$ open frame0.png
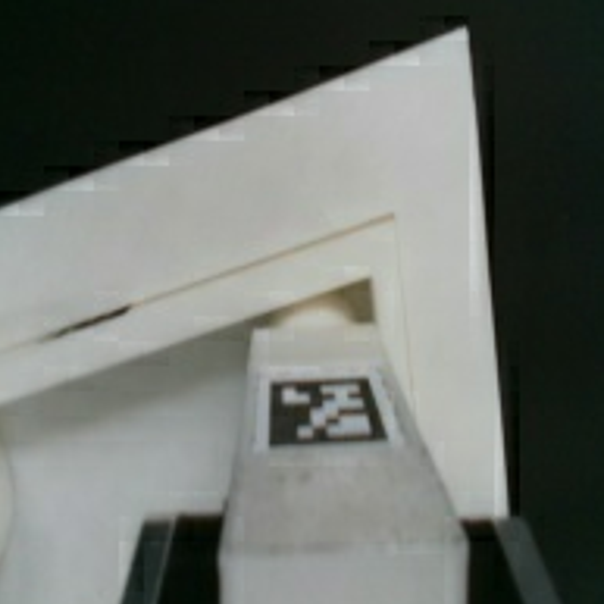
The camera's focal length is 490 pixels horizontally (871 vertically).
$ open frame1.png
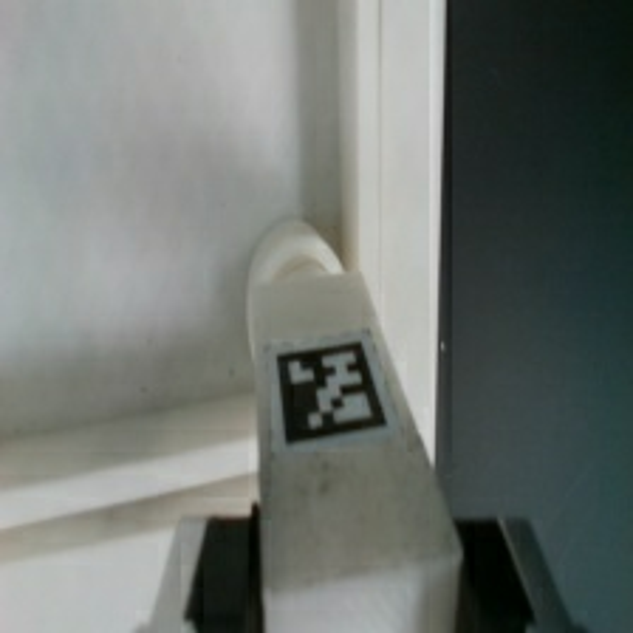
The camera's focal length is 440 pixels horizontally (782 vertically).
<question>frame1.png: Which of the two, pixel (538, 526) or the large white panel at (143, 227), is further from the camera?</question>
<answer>Pixel (538, 526).</answer>
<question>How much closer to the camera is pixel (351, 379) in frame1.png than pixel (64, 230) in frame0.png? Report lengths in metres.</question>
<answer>0.038 m.</answer>
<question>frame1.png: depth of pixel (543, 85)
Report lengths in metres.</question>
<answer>0.179 m.</answer>
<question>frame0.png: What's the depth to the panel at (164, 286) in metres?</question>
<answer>0.125 m.</answer>
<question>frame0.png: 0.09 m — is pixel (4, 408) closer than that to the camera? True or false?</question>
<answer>False.</answer>
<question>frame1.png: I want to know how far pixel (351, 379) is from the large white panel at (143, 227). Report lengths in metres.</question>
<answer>0.095 m.</answer>
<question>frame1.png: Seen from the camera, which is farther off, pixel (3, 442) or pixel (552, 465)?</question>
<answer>Pixel (552, 465).</answer>
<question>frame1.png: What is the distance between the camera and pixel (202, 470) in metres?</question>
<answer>0.142 m.</answer>
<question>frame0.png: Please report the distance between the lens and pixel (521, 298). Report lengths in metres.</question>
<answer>0.148 m.</answer>
